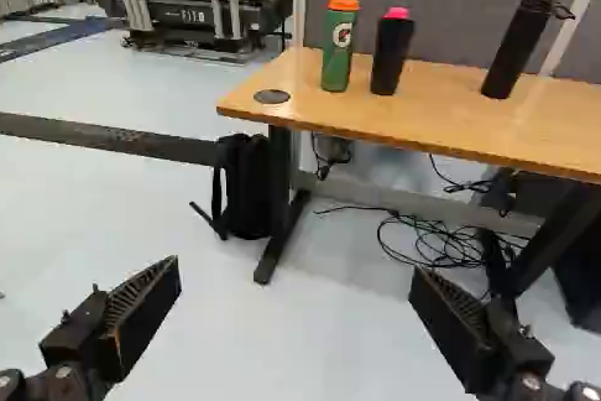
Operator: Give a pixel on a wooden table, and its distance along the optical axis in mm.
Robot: x=469, y=135, 624 mm
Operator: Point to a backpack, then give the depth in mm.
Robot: x=249, y=188, 1192 mm
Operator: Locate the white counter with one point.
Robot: I can't answer that: there isn't a white counter in the photo.
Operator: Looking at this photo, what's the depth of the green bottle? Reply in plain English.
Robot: It's roughly 713 mm from the lens.
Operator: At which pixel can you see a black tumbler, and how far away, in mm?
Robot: x=390, y=57, 712 mm
